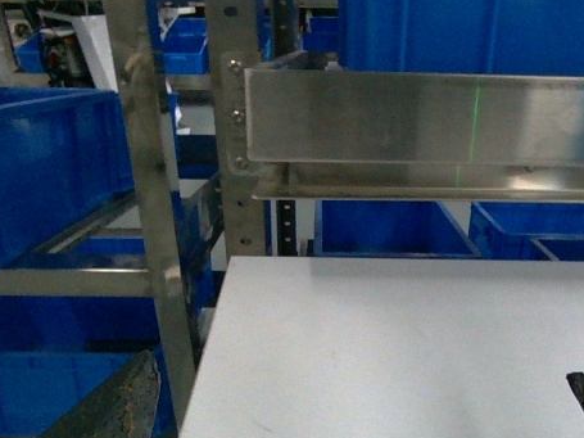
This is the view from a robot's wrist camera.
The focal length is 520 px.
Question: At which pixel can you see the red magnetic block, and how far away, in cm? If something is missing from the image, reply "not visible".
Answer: not visible

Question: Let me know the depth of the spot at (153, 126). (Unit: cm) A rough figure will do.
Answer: 54

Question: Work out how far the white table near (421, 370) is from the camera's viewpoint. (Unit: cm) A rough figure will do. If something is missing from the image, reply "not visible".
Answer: 38

